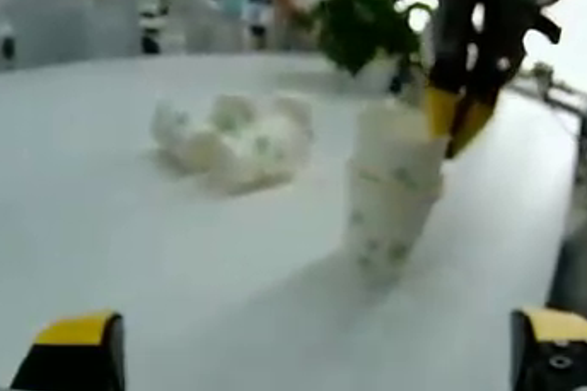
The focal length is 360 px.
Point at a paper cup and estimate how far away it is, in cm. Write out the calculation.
Pixel: (386, 215)
Edges: (347, 218), (417, 240)
Apparent size = sqrt((417 - 347)^2 + (240 - 218)^2) = 73 px
Actual size: about 5.4 cm
Depth = focal length * actual size / apparent size = 360 * 5.4 / 73 = 26.6 cm
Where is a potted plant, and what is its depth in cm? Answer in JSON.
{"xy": [367, 40], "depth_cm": 84.5}
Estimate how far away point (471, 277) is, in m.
0.290
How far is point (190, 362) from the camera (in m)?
0.180
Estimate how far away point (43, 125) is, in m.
0.461
